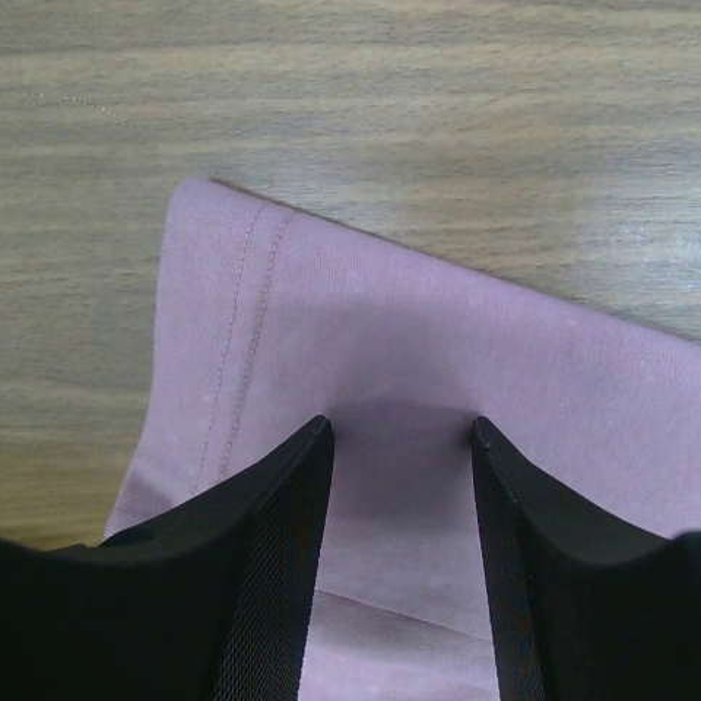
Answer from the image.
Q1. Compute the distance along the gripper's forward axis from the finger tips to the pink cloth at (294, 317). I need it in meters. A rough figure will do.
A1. The forward offset of the pink cloth at (294, 317) from the gripper's fingertips along the approach axis is 0.02 m.

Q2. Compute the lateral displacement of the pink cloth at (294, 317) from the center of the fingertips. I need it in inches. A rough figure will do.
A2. The horizontal offset in the image from the tool tip to the pink cloth at (294, 317) is 1 in to the left.

